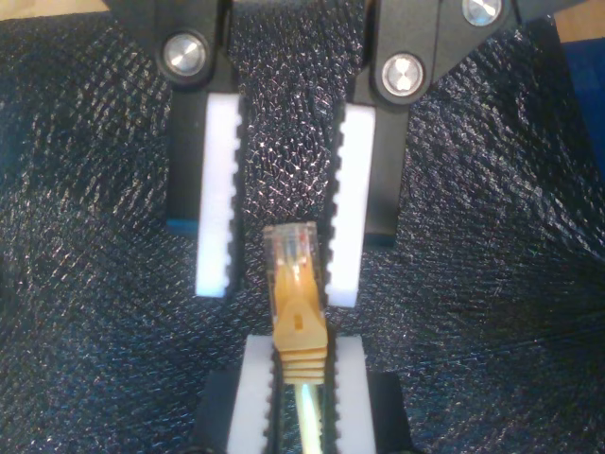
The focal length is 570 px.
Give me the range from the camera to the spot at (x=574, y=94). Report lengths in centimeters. approx. 50.1 cm
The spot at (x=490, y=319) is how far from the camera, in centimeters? approx. 43.5 cm
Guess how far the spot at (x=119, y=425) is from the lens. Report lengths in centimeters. approx. 40.5 cm
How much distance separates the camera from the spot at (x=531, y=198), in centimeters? approx. 46.7 cm
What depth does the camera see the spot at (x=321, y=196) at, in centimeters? approx. 46.3 cm
